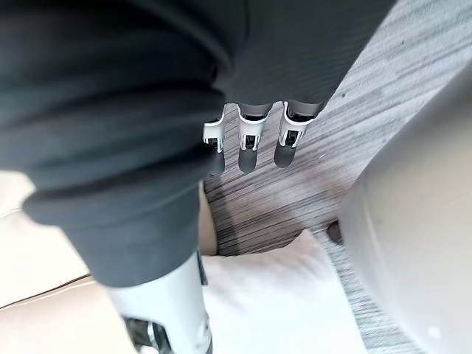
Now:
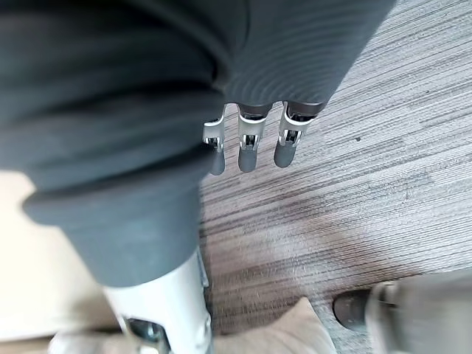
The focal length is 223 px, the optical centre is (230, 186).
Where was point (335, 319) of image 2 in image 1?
[331, 240]
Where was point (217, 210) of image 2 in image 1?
[231, 174]
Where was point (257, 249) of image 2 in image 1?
[267, 199]
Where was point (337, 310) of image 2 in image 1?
[331, 233]
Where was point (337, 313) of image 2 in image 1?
[332, 235]
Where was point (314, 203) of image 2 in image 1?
[309, 157]
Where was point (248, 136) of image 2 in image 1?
on the gripper
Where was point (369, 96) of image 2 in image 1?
hidden
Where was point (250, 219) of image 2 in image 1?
[258, 177]
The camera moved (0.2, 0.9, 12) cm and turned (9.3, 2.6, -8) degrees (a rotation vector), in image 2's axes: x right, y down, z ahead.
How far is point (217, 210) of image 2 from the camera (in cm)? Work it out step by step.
In image 1: (231, 174)
Lens distortion: small
Corrected for the turn = (231, 174) rotated by (-9.3, -2.6, 8) degrees = (220, 210)
Shift in x = 220 - 217 = 3 px, too small to triangulate
Estimated depth ≈ 60.1 cm
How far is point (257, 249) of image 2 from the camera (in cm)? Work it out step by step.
In image 1: (267, 199)
Lens distortion: small
Corrected for the turn = (267, 199) rotated by (-9.3, -2.6, 8) degrees = (253, 240)
Shift in y = 240 - 249 = -9 px, too small to triangulate
Estimated depth ≈ 52.2 cm
